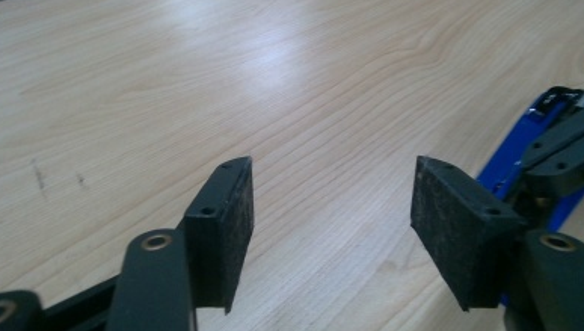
From the camera, how far is the point at column 32, row 168? Answer in a sentence.
The picture puts the point at column 32, row 168 at a depth of 21.7 centimeters.
What is the depth value of the point at column 378, row 189? Answer in a sentence.
The point at column 378, row 189 appears at a camera distance of 20.4 centimeters.
Estimate depth: the point at column 311, row 236. Answer in a sentence.
The range from the camera to the point at column 311, row 236 is 18.6 centimeters.
How far is the point at column 311, row 236 located from the point at column 399, row 49? Answer in a sentence.
Measured point to point, the point at column 311, row 236 and the point at column 399, row 49 are 20.5 centimeters apart.
